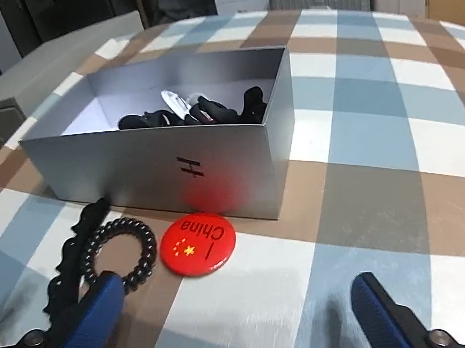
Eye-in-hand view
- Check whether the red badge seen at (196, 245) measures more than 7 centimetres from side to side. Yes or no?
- no
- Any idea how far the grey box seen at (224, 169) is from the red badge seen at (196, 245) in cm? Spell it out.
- four centimetres
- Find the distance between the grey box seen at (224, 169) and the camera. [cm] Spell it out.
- fourteen centimetres
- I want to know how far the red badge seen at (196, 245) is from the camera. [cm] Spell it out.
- sixteen centimetres
